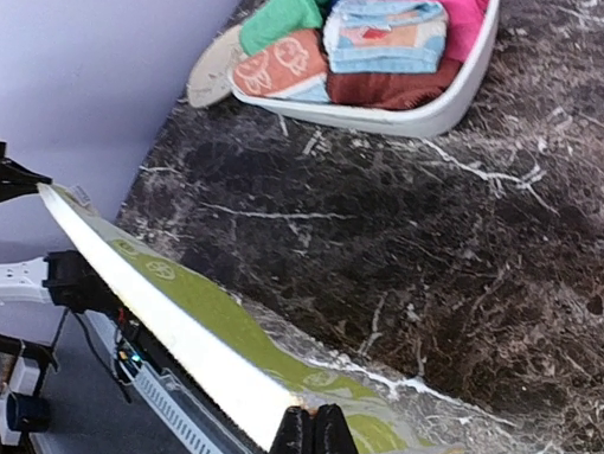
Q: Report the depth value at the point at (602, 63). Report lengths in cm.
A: 33.5
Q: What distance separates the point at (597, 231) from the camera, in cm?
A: 30.1
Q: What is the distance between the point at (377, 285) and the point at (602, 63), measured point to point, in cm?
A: 35.5
